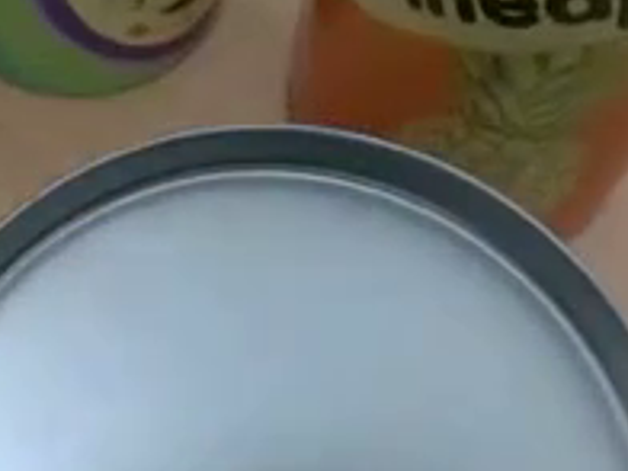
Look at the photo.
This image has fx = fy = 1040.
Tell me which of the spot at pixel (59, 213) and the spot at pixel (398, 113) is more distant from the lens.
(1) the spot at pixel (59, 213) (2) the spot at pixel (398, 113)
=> 2
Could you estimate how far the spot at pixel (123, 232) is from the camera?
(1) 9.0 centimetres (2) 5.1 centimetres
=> 1
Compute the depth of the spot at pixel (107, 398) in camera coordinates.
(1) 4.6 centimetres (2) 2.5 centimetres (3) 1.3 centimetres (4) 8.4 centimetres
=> 4
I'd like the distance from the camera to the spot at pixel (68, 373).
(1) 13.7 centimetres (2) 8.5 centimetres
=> 2
